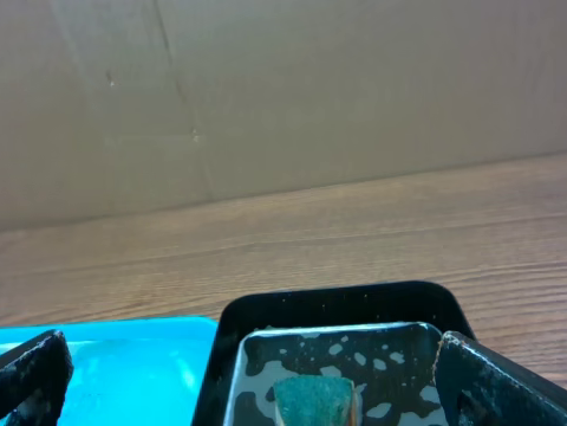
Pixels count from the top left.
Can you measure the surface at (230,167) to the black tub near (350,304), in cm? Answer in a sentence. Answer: Measured in 3D, the distance from the surface at (230,167) to the black tub near (350,304) is 35.4cm.
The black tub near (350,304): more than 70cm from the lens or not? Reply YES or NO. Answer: NO.
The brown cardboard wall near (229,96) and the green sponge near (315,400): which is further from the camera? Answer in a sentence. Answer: Depth comparison of the brown cardboard wall near (229,96) and the green sponge near (315,400): the farther is the brown cardboard wall.
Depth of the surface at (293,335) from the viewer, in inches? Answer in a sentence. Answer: Relative to the camera, the surface at (293,335) sits at a depth of 13.3in.
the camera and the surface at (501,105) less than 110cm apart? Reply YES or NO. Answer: YES.
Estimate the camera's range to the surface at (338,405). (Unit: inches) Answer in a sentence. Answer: The camera is separated from the surface at (338,405) by 9.6in.
